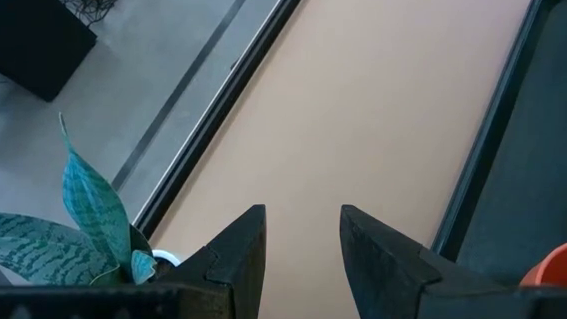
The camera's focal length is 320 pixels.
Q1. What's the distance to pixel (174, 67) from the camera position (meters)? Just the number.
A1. 2.05

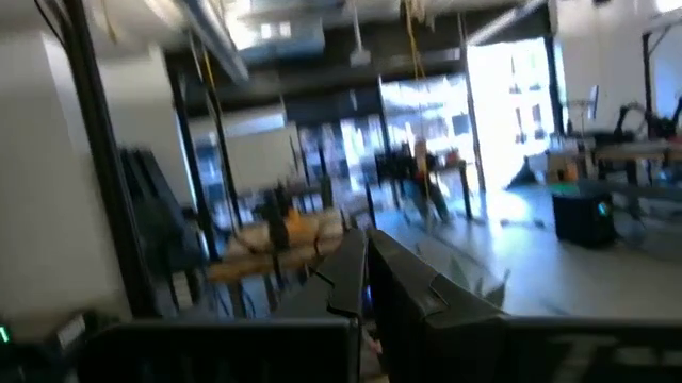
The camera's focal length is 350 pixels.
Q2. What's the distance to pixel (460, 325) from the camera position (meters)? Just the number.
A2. 0.05

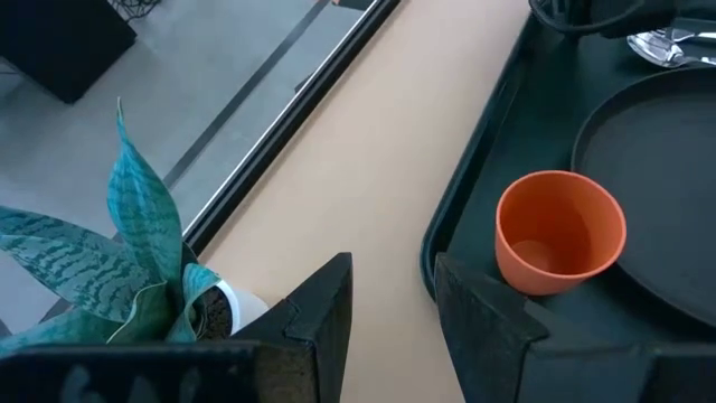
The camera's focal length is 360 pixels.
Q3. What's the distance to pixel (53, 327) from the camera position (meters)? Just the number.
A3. 0.23

